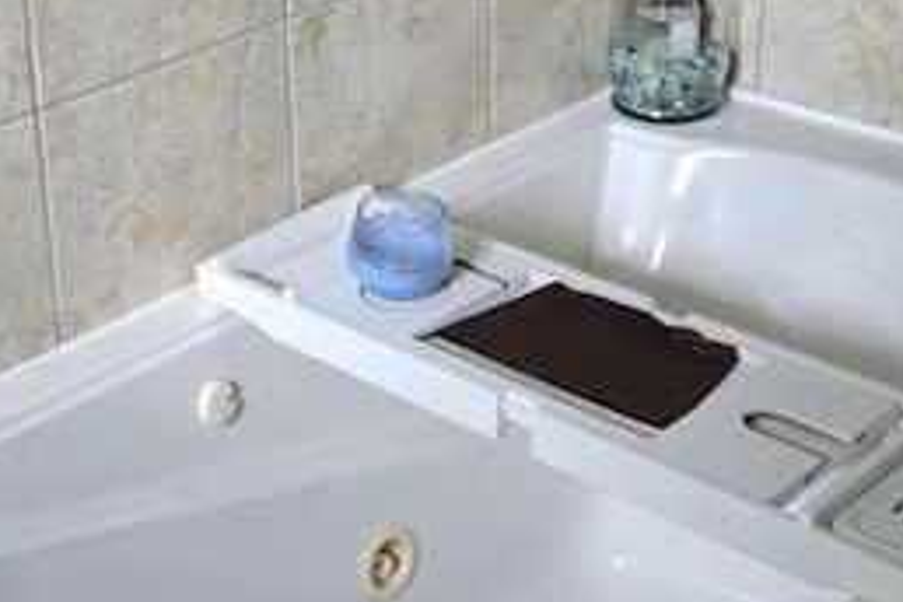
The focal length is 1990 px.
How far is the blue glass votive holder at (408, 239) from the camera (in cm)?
198.5
